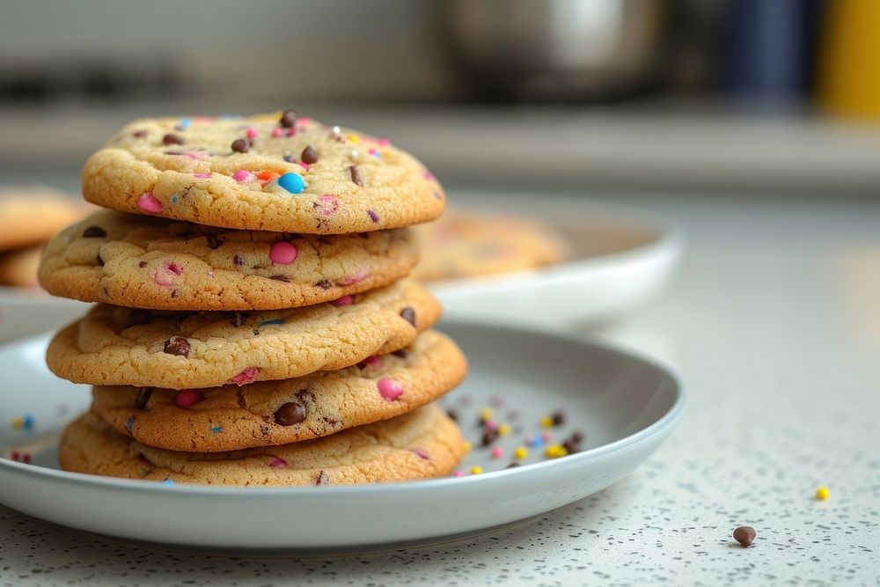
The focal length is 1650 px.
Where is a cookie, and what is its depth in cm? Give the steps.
Position in the image: (280, 465)
Endpoints: (62, 461), (463, 451)
Size in pixels = √((463 - 62)² + (461 - 451)²) = 401 px
Physical size ≈ 8.6 cm
Distance from the camera = focal length · physical size / size in pixels = 1650 · 8.6 / 401 = 35.4 cm
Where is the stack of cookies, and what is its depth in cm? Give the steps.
Position in the image: (254, 308)
Endpoints: (78, 223), (462, 442)
Size in pixels = √((462 - 78)² + (442 - 223)²) = 442 px
Physical size ≈ 9.3 cm
Distance from the camera = focal length · physical size / size in pixels = 1650 · 9.3 / 442 = 34.7 cm
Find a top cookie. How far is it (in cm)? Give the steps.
Position in the image: (262, 174)
Endpoints: (85, 164), (442, 190)
Size in pixels = √((442 - 85)² + (190 - 164)²) = 358 px
Physical size ≈ 7.5 cm
Distance from the camera = focal length · physical size / size in pixels = 1650 · 7.5 / 358 = 34.6 cm
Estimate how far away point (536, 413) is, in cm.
41.4
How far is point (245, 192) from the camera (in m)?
0.34
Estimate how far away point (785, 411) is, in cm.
42.7
